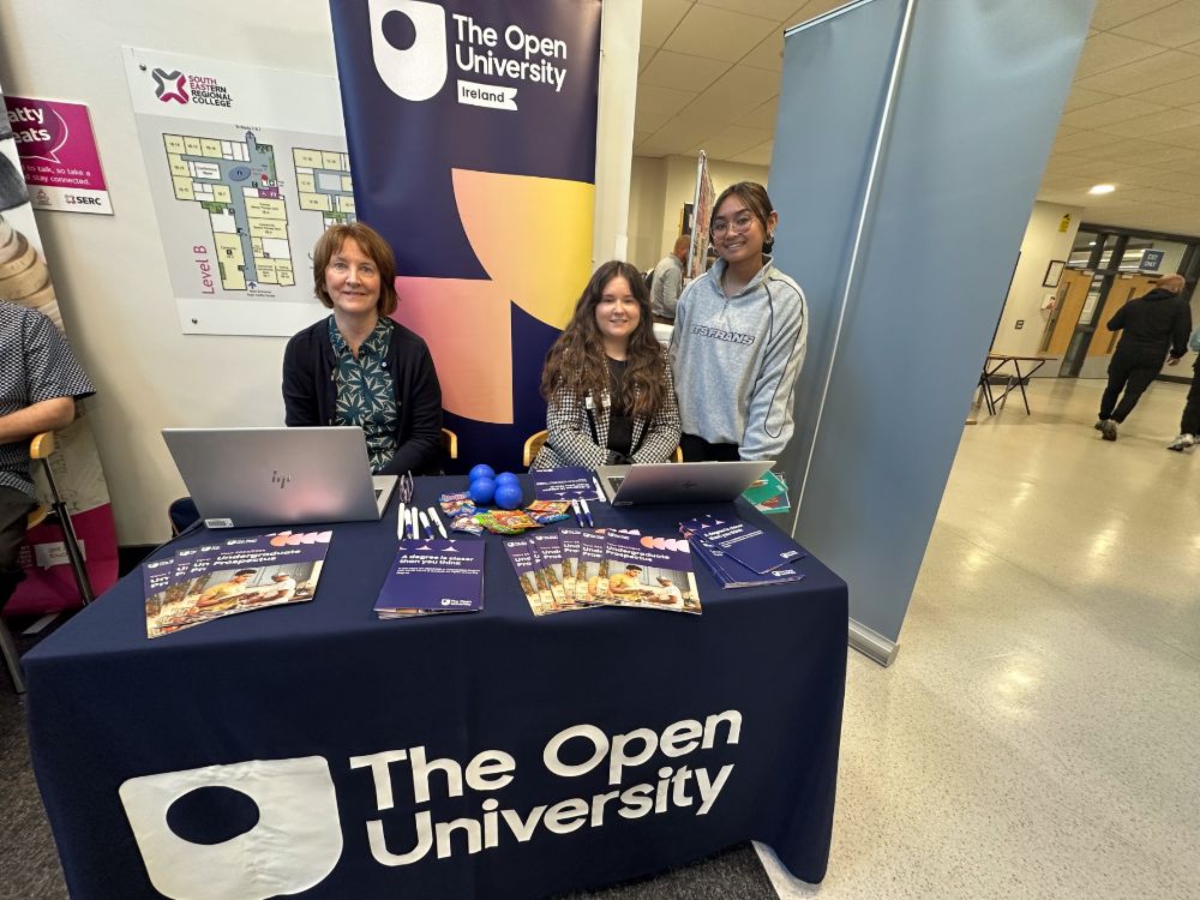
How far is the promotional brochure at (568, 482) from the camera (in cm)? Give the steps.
Edges: (534, 482), (600, 485)
Physical size ≈ 16.7 cm
Size in pixels = √((600 - 534)² + (485 - 482)²) = 66 px
Focal length ≈ 490 px
Depth = focal length · physical size / size in pixels = 490 · 16.7 / 66 = 124.0 cm
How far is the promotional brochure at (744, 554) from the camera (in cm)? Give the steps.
Edges: (694, 551), (801, 552)
Physical size ≈ 22.2 cm
Size in pixels = √((801 - 694)² + (552 - 551)²) = 107 px
Depth = focal length · physical size / size in pixels = 490 · 22.2 / 107 = 101.7 cm
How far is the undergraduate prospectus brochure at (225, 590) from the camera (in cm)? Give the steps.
Edges: (144, 600), (326, 555)
Physical size ≈ 31.4 cm
Size in pixels = √((326 - 144)² + (600 - 555)²) = 187 px
Depth = focal length · physical size / size in pixels = 490 · 31.4 / 187 = 82.3 cm
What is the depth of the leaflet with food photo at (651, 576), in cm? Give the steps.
Edges: (601, 574), (695, 574)
Physical size ≈ 17.6 cm
Size in pixels = 695 - 601 = 94 px
Depth = focal length · physical size / size in pixels = 490 · 17.6 / 94 = 91.7 cm
